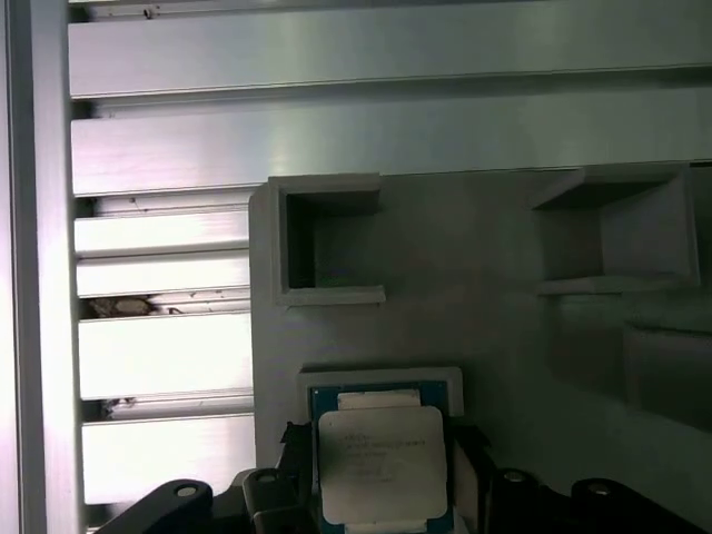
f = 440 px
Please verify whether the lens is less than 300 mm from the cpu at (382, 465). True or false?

true

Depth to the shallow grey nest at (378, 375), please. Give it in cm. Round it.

15 cm

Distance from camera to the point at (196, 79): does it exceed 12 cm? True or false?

true

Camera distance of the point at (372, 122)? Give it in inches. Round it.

7 in

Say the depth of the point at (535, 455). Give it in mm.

165 mm

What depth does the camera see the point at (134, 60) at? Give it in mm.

175 mm

